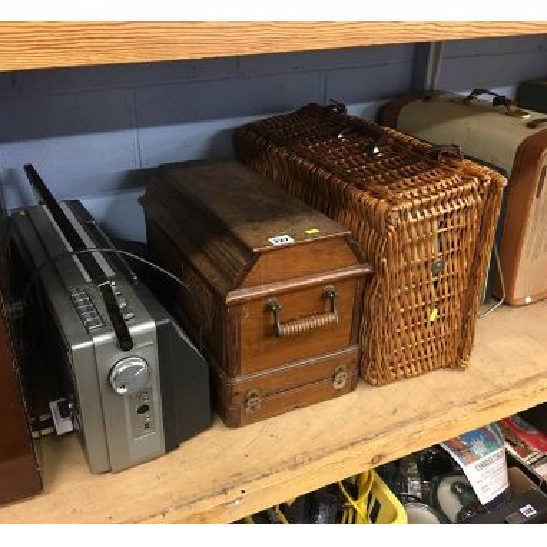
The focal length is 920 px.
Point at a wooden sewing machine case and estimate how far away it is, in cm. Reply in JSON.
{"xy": [257, 285], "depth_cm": 149.8}
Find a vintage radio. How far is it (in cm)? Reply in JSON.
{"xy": [102, 341], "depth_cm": 142.3}
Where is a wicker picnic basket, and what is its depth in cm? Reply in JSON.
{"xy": [391, 228], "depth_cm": 154.2}
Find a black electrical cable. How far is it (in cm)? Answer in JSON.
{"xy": [113, 252], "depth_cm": 166.5}
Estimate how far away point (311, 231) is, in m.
1.533
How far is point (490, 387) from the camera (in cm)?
170.8
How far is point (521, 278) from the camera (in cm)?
193.0
